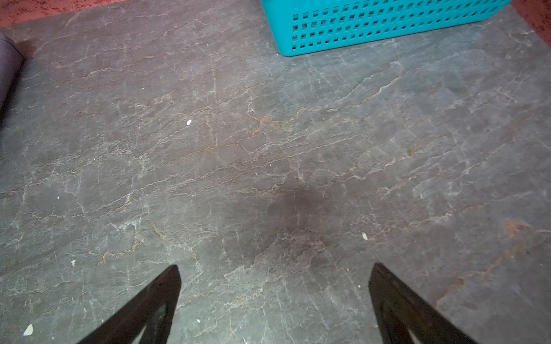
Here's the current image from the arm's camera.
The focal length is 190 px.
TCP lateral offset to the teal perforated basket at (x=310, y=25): 4.2 centimeters right
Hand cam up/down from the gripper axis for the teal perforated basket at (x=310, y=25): up
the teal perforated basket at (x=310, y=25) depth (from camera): 21.9 centimeters
